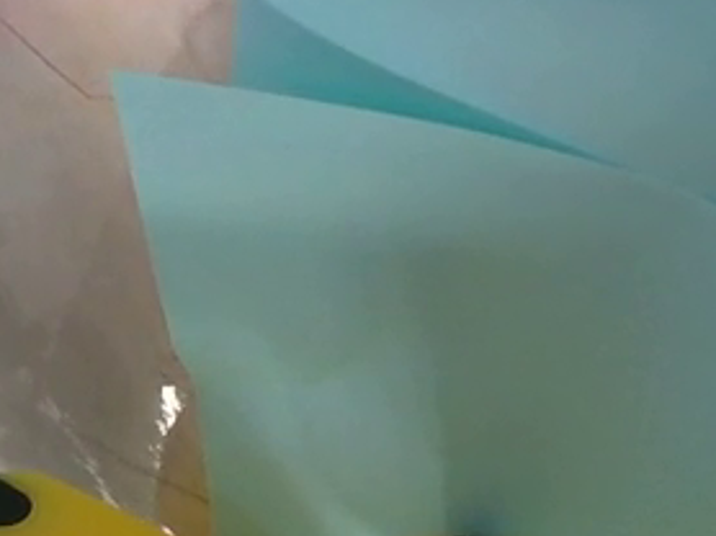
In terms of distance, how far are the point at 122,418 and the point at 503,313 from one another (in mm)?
63

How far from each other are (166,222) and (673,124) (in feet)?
0.179

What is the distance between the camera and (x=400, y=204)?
8.0cm

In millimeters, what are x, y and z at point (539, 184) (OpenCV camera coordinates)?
(13, -6, 72)

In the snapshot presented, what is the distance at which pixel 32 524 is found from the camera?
106mm

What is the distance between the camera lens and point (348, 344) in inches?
3.58

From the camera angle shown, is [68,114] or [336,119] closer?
[336,119]

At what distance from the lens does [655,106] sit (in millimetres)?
64

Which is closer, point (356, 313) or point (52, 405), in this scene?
point (356, 313)

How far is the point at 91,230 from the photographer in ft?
0.370

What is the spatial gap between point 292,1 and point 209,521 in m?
0.068

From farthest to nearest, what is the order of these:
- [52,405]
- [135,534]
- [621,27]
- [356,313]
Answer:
[52,405], [135,534], [356,313], [621,27]

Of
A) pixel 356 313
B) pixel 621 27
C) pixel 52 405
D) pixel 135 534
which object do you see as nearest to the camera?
pixel 621 27

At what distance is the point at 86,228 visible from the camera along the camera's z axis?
0.113 m

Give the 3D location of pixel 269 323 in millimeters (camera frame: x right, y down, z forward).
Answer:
(-8, 5, 98)

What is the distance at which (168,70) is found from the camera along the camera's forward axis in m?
0.093

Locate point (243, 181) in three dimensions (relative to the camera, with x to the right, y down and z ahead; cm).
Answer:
(-1.0, -0.8, 9.0)

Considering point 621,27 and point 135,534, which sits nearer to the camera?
point 621,27

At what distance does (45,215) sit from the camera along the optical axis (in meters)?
0.117

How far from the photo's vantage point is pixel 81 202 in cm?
11.2

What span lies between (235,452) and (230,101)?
0.142 feet
